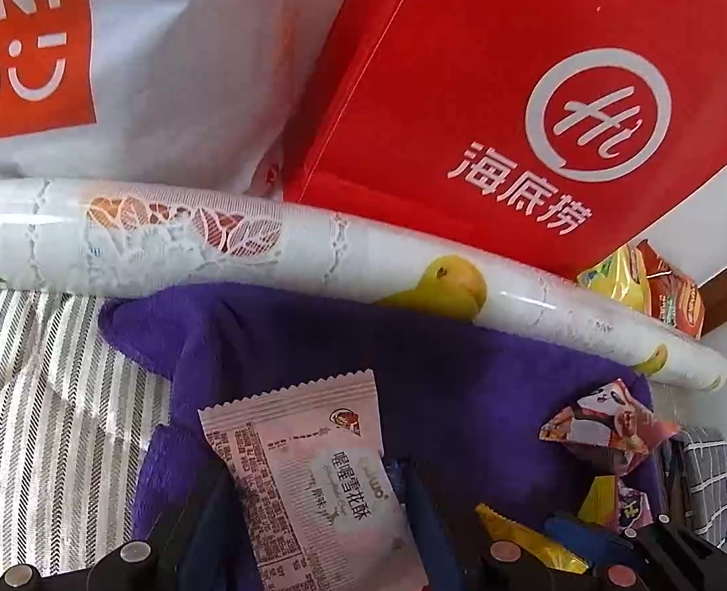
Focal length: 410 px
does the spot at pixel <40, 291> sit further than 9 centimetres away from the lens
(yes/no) Yes
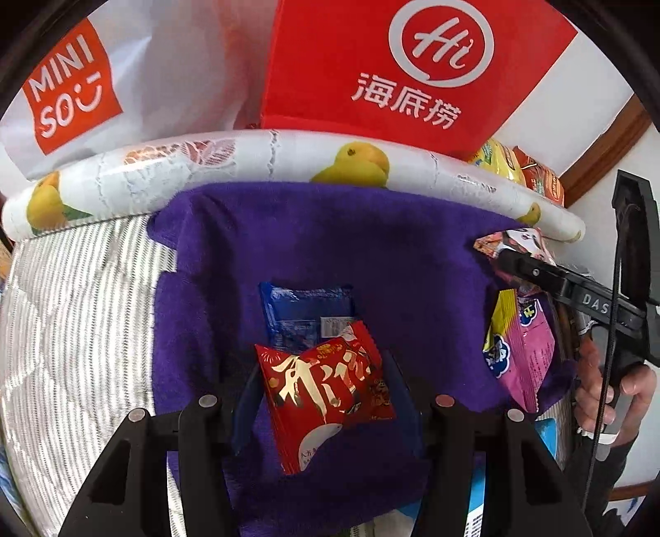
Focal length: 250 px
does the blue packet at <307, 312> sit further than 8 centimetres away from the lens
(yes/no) Yes
